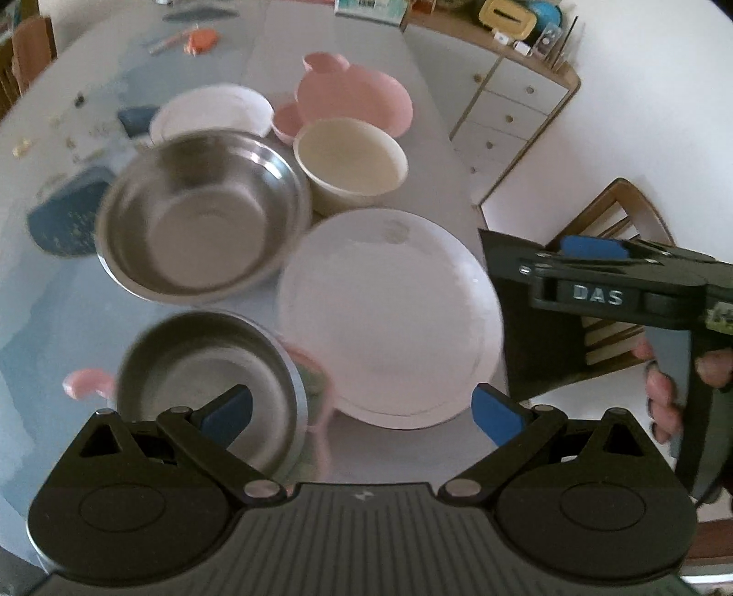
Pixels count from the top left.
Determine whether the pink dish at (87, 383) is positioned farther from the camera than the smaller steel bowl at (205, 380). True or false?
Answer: False.
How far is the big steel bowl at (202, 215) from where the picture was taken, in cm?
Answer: Roughly 31.0 cm from the viewpoint.
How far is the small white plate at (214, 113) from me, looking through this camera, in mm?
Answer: About 370 mm from the camera.
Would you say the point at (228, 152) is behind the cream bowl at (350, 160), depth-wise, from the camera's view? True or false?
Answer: False.
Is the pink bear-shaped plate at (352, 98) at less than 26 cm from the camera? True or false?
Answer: False.
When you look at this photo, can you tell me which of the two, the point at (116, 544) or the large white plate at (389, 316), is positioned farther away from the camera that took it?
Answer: Probably the large white plate at (389, 316).
